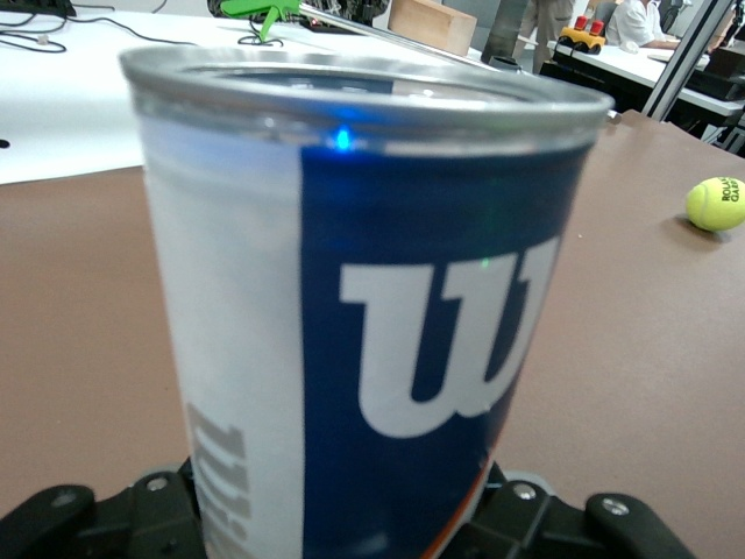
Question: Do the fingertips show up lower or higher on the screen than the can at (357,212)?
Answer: lower

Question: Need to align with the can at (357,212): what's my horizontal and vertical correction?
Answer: right: 0.8 cm; up: 8.0 cm

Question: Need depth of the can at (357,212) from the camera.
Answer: about 5.7 cm

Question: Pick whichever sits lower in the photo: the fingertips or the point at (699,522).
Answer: the point at (699,522)

